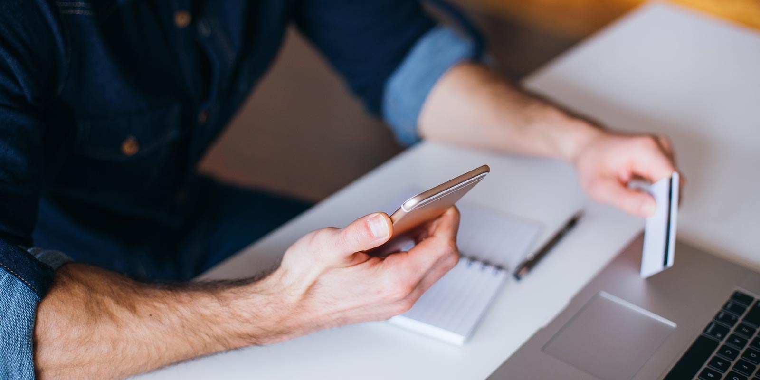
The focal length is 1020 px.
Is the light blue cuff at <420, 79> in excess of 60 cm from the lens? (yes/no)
Yes
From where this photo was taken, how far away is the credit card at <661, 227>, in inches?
32.5 in
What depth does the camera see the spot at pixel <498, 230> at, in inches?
35.4 in
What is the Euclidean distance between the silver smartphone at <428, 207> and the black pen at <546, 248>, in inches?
7.2 in
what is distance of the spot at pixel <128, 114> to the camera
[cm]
94.0 cm
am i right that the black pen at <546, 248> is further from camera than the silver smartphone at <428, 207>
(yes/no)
Yes
